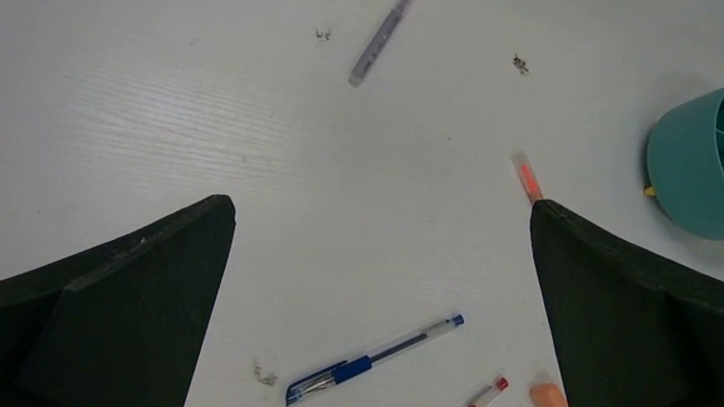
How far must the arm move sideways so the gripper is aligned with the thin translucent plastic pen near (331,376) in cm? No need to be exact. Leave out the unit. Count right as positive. -4
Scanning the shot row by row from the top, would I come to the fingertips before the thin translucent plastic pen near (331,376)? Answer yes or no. yes
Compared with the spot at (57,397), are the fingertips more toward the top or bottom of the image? top
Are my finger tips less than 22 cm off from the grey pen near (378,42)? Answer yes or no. no
